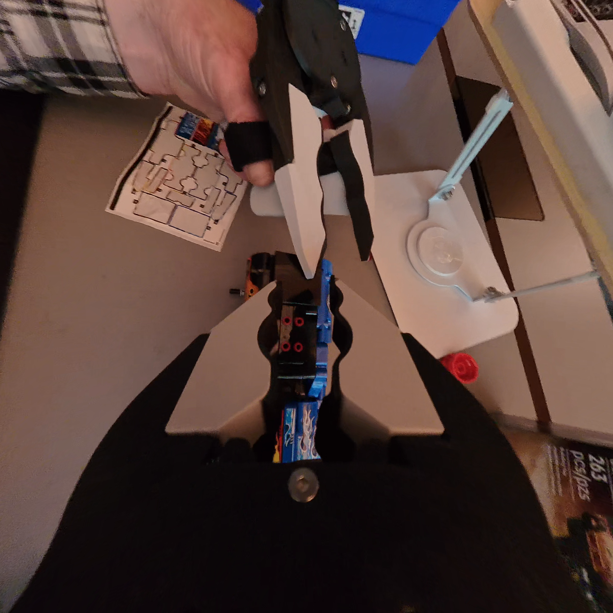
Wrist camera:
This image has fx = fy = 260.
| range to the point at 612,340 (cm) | 34.8 |
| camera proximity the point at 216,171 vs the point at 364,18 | point at 216,171 |
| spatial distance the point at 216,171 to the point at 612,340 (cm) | 54.9 |
